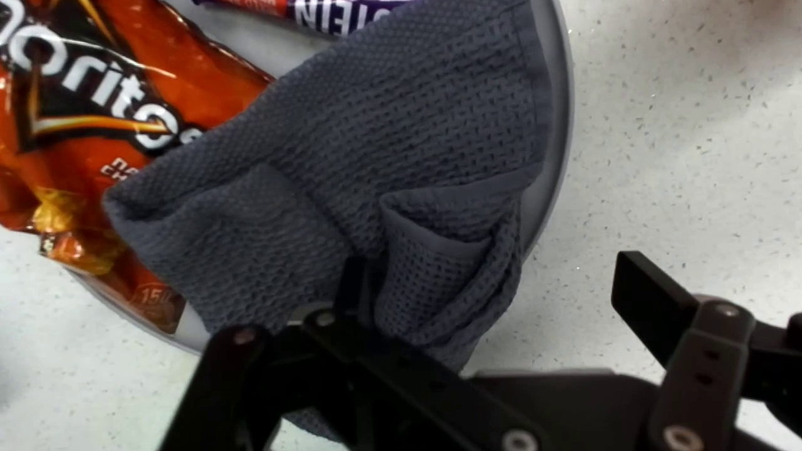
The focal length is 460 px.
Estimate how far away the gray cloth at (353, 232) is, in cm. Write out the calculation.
Physical span: about 16.4 cm
Edge pixels: (207, 328), (550, 105)
Span in pixels = sqrt((550 - 207)^2 + (328 - 105)^2) = 409 px
Distance = focal length * physical span / span in pixels = 460 * 16.4 / 409 = 18.4 cm
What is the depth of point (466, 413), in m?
0.075
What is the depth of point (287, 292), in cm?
18.7
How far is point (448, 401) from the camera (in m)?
0.078
